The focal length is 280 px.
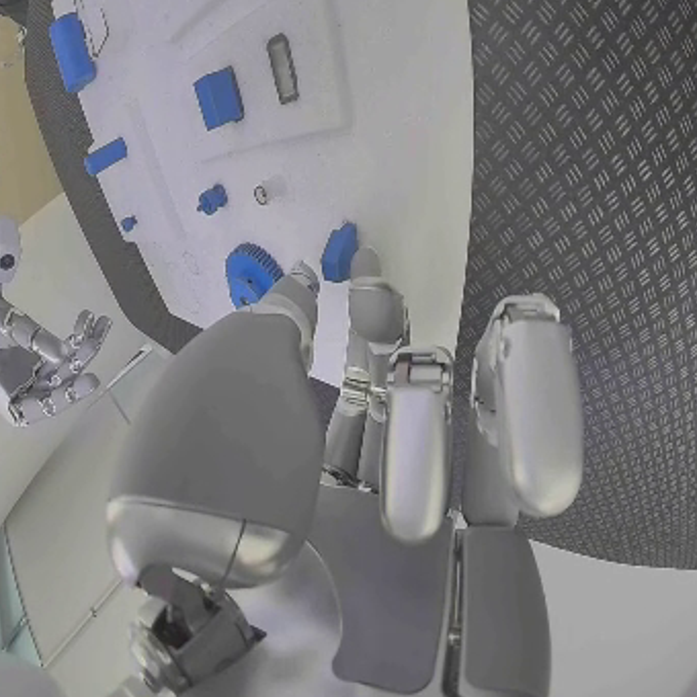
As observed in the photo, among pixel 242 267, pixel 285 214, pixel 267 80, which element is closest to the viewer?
pixel 267 80

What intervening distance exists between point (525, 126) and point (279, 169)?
11.8cm

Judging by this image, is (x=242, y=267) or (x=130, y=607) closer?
(x=242, y=267)

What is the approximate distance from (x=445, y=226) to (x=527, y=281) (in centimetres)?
4.4

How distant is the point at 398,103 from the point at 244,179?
4.03 inches

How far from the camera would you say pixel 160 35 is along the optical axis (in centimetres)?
10.0

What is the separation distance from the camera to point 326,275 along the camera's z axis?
0.131 meters

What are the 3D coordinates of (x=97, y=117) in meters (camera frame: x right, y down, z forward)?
(-0.256, -0.194, 0.172)

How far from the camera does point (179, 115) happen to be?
133mm

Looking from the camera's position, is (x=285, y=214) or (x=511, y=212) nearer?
(x=511, y=212)

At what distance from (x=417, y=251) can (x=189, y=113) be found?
0.497ft

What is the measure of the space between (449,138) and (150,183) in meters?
0.230

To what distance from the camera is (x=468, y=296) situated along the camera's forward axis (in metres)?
0.134

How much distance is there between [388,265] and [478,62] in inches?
3.45

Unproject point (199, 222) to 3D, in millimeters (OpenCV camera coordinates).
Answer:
(-120, -83, 197)

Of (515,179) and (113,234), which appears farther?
(113,234)

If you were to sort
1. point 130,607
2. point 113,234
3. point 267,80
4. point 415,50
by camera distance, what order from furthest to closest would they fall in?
point 130,607, point 113,234, point 267,80, point 415,50

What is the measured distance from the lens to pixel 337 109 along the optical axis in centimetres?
9.8

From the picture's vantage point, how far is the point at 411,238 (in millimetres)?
129

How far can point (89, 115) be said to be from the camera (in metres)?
0.176

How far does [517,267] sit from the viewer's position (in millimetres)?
114

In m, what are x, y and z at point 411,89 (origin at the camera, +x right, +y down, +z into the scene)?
(0.026, -0.078, 0.087)

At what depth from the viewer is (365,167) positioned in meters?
0.115
